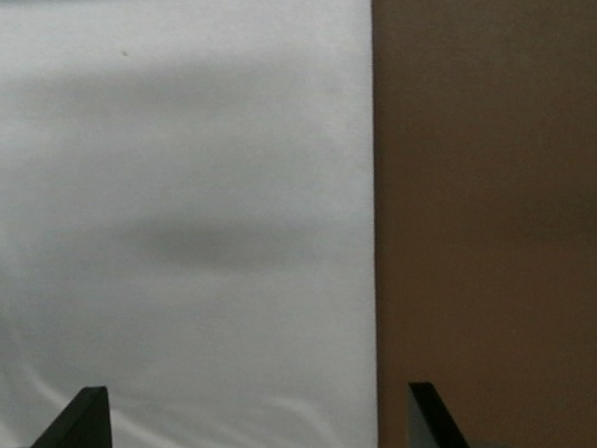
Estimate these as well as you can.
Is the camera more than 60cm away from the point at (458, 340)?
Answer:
Nope.
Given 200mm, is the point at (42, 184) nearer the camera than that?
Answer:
Nope.
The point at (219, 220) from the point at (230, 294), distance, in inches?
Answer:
Roughly 2.1in.
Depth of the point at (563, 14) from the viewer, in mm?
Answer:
Roughly 279mm.
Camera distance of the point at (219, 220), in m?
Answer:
Roughly 0.334m.
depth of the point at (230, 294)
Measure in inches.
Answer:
Roughly 13.8in.
